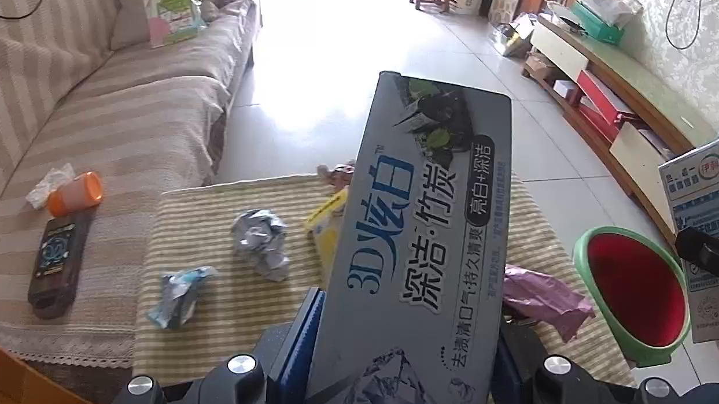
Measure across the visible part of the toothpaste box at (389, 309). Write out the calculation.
Real size ≈ 4.6 cm
Edges: (326, 298), (498, 330)
Size in the image = √((498 − 326)² + (330 − 298)²) = 175 px
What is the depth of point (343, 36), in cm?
204.0
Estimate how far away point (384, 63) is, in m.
1.805
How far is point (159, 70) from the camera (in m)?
0.817
